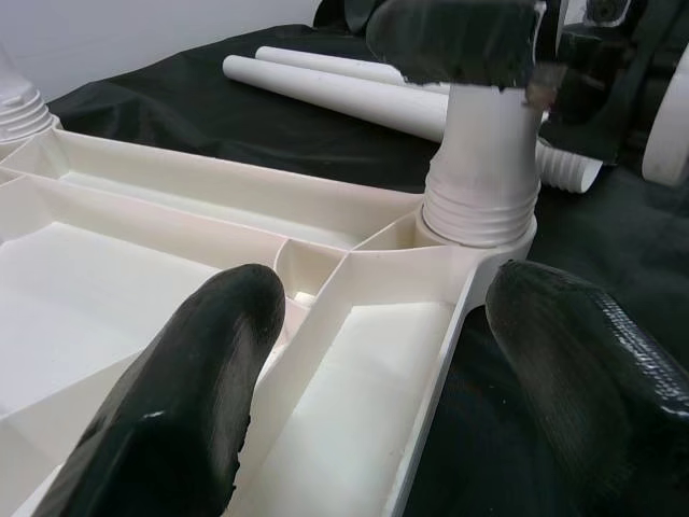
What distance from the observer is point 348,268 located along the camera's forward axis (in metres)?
0.209

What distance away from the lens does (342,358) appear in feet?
0.634

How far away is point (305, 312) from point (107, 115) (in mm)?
358

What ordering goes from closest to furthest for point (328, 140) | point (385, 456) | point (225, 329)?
point (225, 329), point (385, 456), point (328, 140)

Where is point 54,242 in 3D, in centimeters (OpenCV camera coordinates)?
(-19.1, -1.0, 27.9)

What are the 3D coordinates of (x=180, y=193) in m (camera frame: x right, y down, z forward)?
(-0.120, -0.047, 0.309)

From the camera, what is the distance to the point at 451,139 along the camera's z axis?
192 mm

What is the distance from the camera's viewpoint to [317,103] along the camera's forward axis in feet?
1.404

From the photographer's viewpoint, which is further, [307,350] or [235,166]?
[235,166]

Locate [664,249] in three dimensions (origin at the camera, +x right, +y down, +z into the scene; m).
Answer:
(0.185, -0.006, 0.250)

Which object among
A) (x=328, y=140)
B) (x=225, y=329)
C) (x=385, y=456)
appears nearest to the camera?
(x=225, y=329)

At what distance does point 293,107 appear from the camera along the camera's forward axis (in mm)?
435

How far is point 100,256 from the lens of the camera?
0.261 metres

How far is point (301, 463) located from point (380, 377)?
0.154 feet

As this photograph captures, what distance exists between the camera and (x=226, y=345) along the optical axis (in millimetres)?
68

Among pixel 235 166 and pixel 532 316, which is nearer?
pixel 532 316

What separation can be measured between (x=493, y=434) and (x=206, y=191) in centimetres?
23.2

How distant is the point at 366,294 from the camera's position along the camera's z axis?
0.701ft

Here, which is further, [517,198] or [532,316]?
[517,198]

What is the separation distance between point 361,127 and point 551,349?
1.156 ft

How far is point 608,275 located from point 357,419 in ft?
0.534

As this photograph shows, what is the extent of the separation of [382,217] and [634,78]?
5.57 inches

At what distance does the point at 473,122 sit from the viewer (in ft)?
0.582
